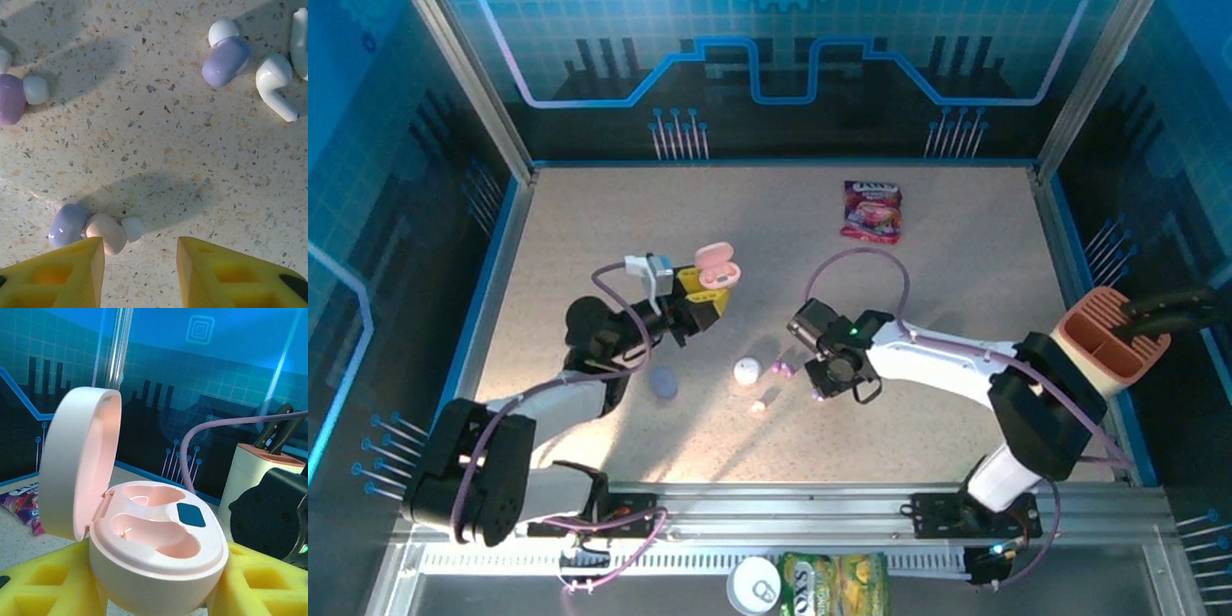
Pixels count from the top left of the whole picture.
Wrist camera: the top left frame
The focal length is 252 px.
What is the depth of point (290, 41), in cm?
11.3
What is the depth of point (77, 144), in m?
0.118
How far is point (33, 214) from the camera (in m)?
0.124
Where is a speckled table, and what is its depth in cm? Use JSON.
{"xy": [142, 128], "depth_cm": 11.9}
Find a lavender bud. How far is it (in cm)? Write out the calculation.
Pixel: (67, 224)
Edges: (53, 221), (82, 230)
Size in the image = sqrt((82 - 53)**2 + (230 - 221)**2) = 30 px
True size ~ 1.4 cm
Depth = focal length * true size / size in the image = 252 * 1.4 / 30 = 11.8 cm
